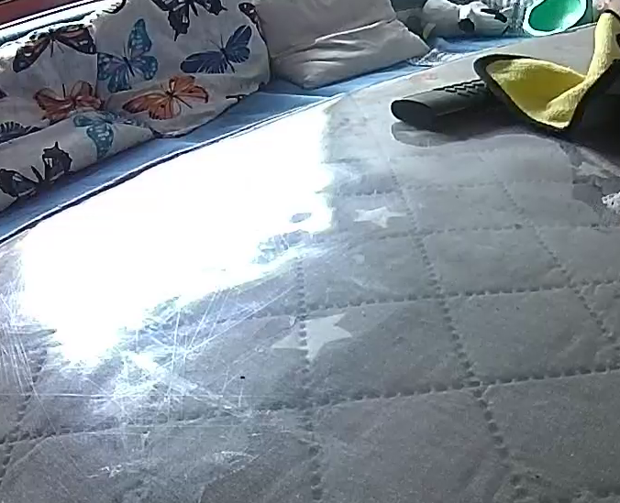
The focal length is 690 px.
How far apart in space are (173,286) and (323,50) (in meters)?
1.906

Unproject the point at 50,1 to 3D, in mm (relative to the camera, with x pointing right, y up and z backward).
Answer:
(-870, 844, -2034)

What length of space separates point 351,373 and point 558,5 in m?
2.500

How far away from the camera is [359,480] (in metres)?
0.181

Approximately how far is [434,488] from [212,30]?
6.279ft

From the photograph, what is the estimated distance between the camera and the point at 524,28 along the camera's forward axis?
246.6 centimetres

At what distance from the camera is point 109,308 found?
11.28 inches

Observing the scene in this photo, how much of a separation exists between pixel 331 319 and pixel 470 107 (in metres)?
0.280

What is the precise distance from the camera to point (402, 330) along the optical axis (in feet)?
0.802

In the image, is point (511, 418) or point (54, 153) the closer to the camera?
point (511, 418)

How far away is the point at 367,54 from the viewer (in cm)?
208.7

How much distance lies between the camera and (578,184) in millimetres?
355

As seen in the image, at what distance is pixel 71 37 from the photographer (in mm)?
1638

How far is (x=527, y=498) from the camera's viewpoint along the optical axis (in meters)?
0.165

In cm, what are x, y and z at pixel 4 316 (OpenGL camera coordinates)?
(-14.4, -2.3, -29.7)

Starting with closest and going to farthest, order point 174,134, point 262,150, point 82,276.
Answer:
point 82,276 → point 262,150 → point 174,134

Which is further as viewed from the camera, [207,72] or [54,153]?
[207,72]

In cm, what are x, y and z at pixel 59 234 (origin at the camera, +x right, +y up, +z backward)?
(-14.4, 1.5, -37.4)

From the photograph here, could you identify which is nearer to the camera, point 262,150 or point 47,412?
point 47,412

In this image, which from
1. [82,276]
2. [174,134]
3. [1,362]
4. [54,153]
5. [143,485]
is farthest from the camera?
[174,134]

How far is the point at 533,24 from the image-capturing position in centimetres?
241.4

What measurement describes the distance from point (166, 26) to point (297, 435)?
1.814 metres

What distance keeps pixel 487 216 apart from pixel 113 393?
19.2cm
